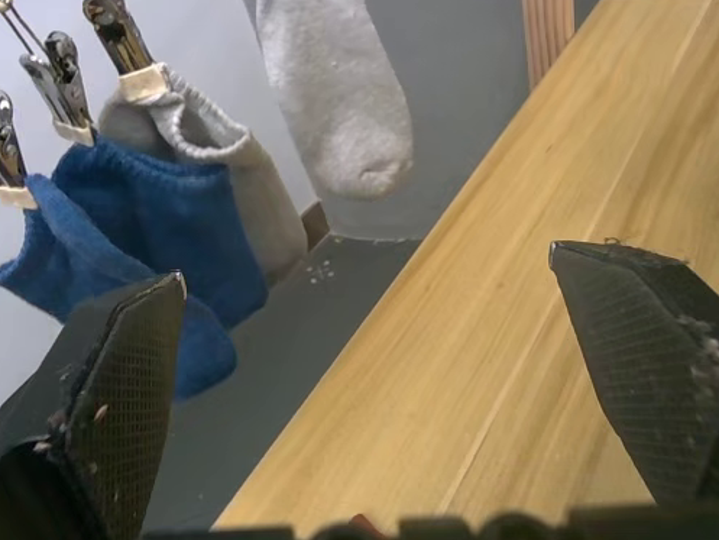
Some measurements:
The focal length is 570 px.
I'd like the distance from the camera to the point at x=632, y=158. Write numbers in words.
Answer: Forty-one centimetres.
Now determine: the point at x=68, y=365 or the point at x=654, y=19, which is farther from the camera?
Answer: The point at x=654, y=19.
What is the depth value of the point at x=54, y=377? Write numbers in words.
Answer: Seven centimetres.
Checking: how far is the point at x=64, y=226 from my camera right now? Write numbers in words.
Answer: Twenty-six centimetres.
Estimate the camera's range to the point at x=143, y=186. Write numbers in words.
Answer: Twenty-nine centimetres.
